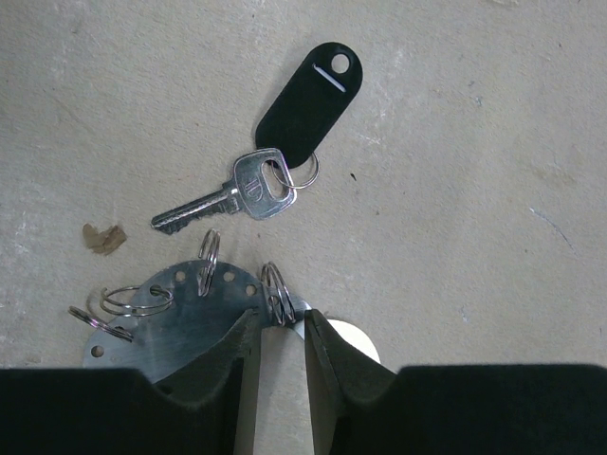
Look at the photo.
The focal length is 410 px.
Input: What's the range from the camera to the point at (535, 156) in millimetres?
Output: Around 183 mm.
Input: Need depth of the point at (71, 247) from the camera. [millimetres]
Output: Around 137 mm.
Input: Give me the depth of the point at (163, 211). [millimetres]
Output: Around 144 mm.
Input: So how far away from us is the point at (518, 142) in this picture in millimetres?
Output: Around 180 mm.
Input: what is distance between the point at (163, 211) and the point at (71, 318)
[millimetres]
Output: Around 48 mm.
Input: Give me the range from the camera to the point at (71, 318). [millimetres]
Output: Around 138 mm.
